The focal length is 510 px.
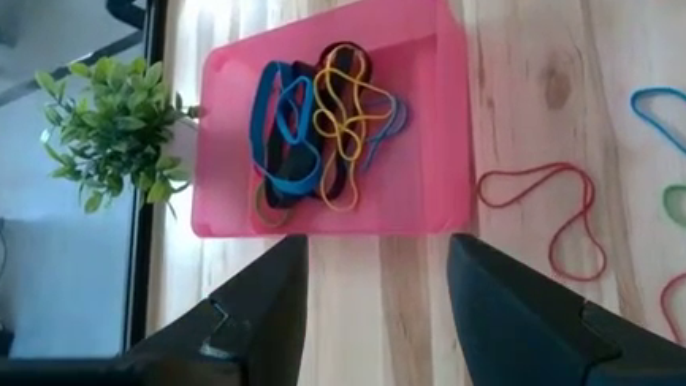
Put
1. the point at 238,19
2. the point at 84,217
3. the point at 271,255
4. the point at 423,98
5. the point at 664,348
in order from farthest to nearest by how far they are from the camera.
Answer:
the point at 84,217 > the point at 238,19 > the point at 423,98 > the point at 271,255 > the point at 664,348

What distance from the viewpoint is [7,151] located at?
2979 millimetres

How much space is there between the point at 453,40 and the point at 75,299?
7.975 feet

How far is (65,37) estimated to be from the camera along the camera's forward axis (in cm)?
278.1

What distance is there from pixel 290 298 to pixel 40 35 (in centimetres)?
351.7

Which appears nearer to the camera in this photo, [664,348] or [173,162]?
[664,348]

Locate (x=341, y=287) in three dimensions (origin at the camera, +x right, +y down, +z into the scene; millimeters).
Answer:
(-1, 81, 449)

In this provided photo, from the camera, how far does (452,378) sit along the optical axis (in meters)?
0.380

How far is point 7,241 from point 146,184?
286.9cm

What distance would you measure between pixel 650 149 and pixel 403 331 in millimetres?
219

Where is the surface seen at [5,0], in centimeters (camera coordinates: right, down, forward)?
(-224.6, -128.1, 332.4)

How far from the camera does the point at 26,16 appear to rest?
3.114 m

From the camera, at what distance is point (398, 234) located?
42.5 centimetres

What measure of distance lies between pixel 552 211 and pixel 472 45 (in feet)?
0.485

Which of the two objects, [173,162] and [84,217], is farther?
[84,217]

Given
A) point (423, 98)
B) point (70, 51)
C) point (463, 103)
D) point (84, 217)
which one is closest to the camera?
point (463, 103)

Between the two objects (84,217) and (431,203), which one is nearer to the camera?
(431,203)

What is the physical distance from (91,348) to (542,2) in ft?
7.686

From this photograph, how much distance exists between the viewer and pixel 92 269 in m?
2.296

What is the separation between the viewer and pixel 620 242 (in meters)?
0.328

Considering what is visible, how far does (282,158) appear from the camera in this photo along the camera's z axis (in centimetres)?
49.2

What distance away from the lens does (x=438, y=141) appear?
0.414 meters

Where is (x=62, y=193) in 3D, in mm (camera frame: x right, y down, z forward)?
(-1407, 3, 2558)
